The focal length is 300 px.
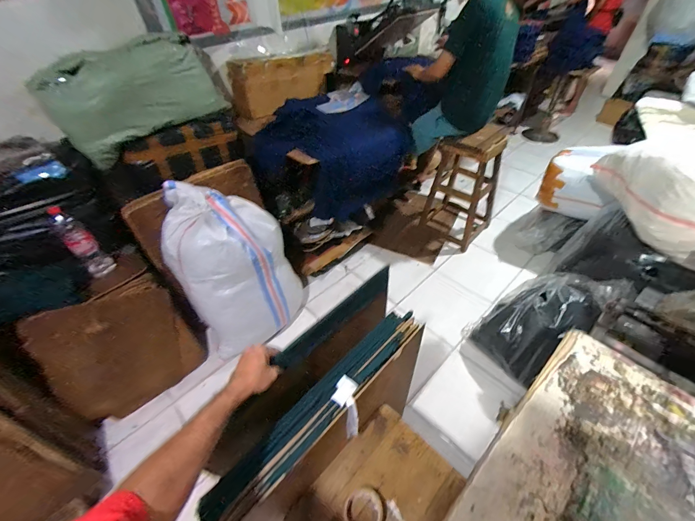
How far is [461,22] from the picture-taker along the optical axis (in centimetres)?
152.8

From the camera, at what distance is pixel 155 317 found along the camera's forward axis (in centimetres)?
145.0

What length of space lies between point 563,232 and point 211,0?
235.1 cm

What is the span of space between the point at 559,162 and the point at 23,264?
106.97 inches

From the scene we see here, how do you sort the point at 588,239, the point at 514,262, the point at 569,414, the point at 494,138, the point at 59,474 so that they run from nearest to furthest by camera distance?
the point at 569,414 < the point at 59,474 < the point at 588,239 < the point at 494,138 < the point at 514,262

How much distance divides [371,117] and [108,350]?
1812 mm

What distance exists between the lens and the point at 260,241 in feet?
4.351

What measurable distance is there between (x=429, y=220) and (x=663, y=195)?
1.404m

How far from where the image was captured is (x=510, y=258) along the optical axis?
210.0cm

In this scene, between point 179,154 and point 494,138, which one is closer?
point 179,154

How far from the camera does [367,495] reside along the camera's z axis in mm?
757

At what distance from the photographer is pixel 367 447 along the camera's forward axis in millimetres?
831

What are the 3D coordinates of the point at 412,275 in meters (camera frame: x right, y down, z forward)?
(0.430, 0.103, 2.022)

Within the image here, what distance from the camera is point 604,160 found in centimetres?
140.9

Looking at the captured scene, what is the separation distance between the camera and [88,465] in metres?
1.211

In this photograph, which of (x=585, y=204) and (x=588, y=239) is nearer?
(x=588, y=239)

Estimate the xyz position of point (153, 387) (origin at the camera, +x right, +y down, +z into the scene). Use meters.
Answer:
(-0.982, 0.645, 1.542)

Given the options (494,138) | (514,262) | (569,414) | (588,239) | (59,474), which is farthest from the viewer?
(514,262)

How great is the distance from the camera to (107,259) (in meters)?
1.299

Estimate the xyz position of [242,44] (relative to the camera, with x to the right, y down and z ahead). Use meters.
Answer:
(-0.546, -1.118, 1.579)

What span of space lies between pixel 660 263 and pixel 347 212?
5.011ft

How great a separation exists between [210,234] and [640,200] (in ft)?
5.614

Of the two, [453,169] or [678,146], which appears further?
[453,169]
